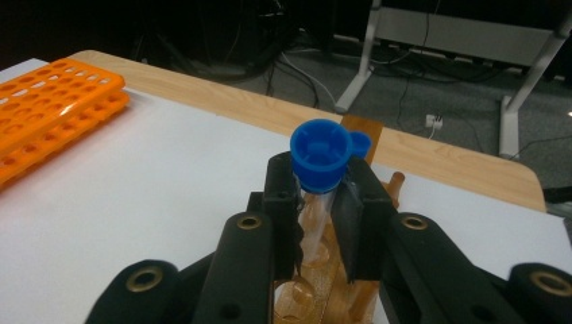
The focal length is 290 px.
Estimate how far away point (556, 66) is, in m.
1.62
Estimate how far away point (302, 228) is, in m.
0.10
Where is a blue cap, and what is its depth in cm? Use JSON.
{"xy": [320, 141], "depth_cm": 8.3}
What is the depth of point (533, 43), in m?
1.26
